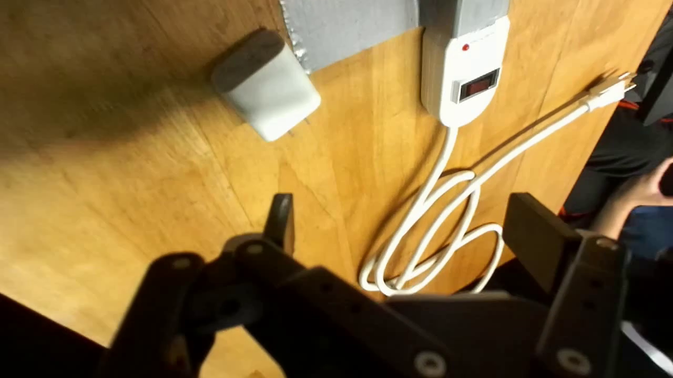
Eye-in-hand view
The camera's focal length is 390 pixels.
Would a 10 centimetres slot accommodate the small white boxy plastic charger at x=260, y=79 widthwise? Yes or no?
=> Yes.
